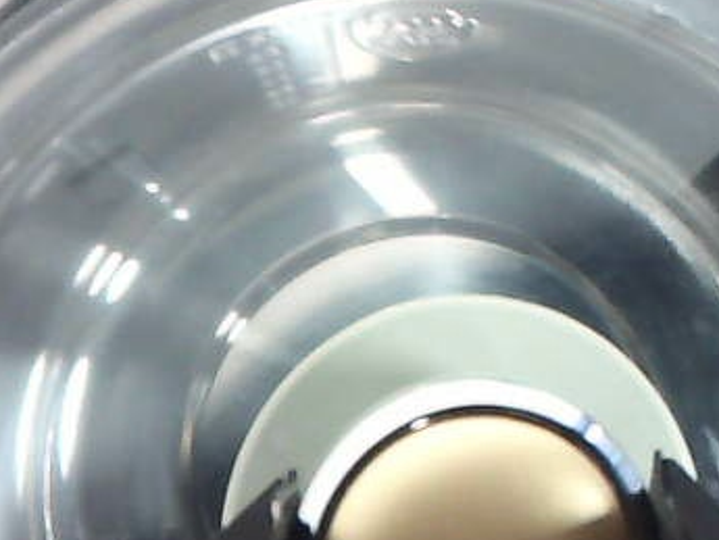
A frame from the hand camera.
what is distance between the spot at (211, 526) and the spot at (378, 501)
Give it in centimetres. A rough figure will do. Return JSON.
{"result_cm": 14}
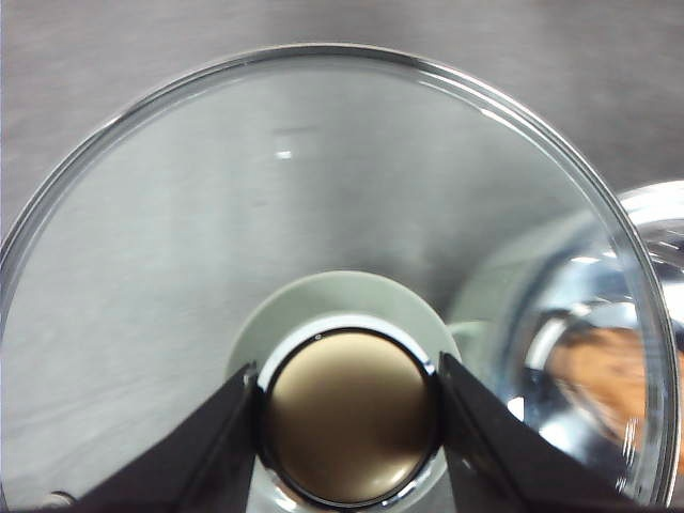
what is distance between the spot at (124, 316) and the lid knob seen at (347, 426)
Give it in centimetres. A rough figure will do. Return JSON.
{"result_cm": 33}
